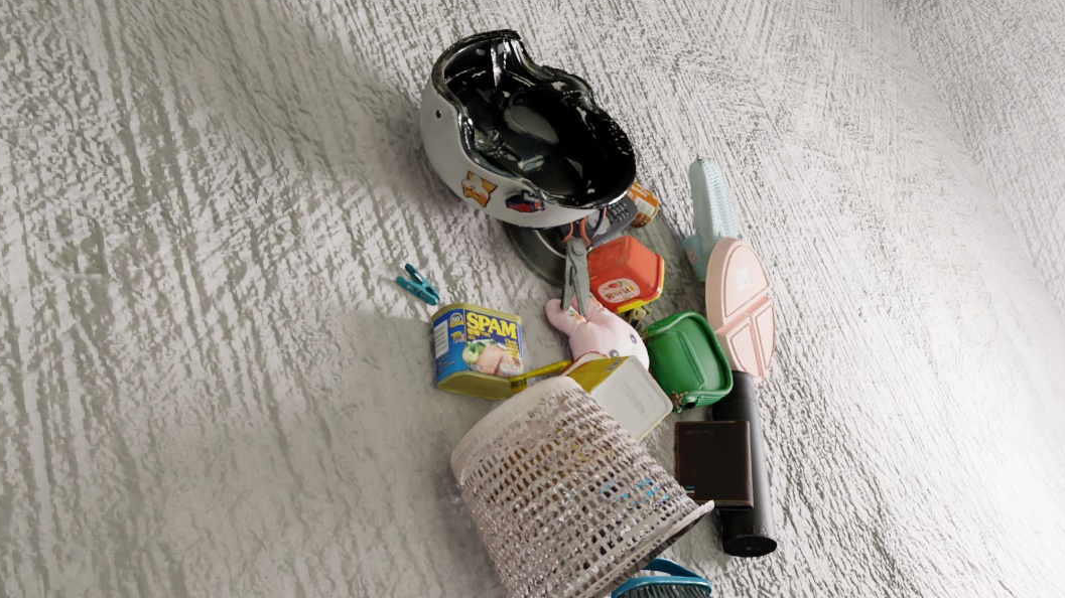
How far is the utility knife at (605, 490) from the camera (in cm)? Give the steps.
Edges: (553, 490), (669, 490)
Real size across the line of sight ≈ 13.4 cm
Size in the image = 669 - 553 = 116 px
Focal length ≈ 920 px
Depth = focal length * real size / size in the image = 920 * 13.4 / 116 = 106.3 cm
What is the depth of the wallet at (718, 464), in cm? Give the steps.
Edges: (717, 420), (717, 507)
Real size across the line of sight ≈ 11.1 cm
Size in the image = 507 - 420 = 87 px
Depth = focal length * real size / size in the image = 920 * 11.1 / 87 = 117.4 cm
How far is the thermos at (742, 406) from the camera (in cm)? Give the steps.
Edges: (733, 371), (757, 556)
Real size across the line of sight ≈ 24.8 cm
Size in the image = sqrt((757 - 733)^2 + (556 - 371)^2) = 187 px
Depth = focal length * real size / size in the image = 920 * 24.8 / 187 = 122.0 cm
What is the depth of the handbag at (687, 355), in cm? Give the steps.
Edges: (666, 317), (710, 404)
Real size across the line of sight ≈ 13.1 cm
Size in the image = sqrt((710 - 666)^2 + (404 - 317)^2) = 97 px
Depth = focal length * real size / size in the image = 920 * 13.1 / 97 = 124.2 cm
